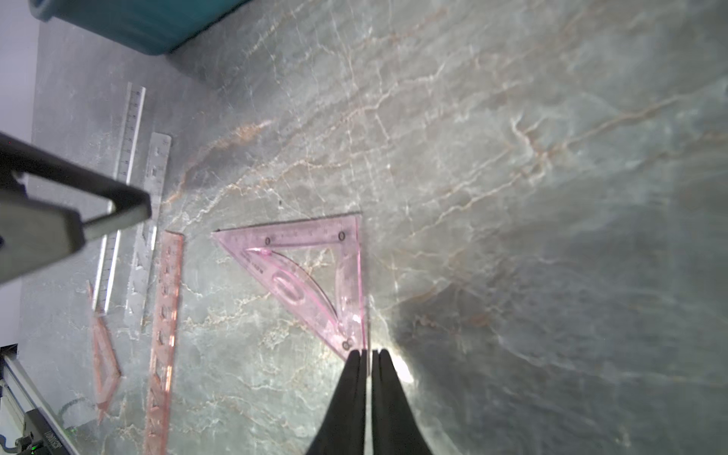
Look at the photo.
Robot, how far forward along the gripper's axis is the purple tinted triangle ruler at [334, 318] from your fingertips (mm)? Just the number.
30
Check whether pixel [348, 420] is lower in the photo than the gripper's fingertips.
yes
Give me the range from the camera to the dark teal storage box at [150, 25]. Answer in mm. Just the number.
175
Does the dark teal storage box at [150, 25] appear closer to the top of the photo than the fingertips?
yes
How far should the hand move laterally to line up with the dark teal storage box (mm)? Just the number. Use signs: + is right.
-149
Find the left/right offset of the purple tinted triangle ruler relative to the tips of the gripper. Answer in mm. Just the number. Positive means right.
-15
